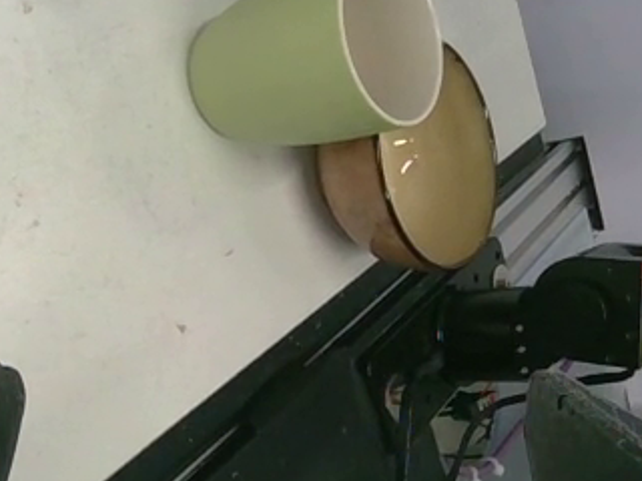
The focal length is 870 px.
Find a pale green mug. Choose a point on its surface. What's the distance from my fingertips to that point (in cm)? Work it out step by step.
Where the fingertips would meet: pixel (268, 388), depth ≈ 14.9 cm
Pale green mug: pixel (317, 59), depth ≈ 36.3 cm
Ahead = object depth − fingertip depth = 36.3 − 14.9 = 21.4 cm
Right of the fingertips ≈ 1.3 cm
Down from the fingertips ≈ -11.3 cm
Distance = √(ahead² + right² + down²) = √(21.4² + 1.3² + (-11.3)²) = 24.2 cm
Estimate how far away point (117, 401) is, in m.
0.381
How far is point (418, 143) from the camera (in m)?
0.526
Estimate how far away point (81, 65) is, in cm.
37.6
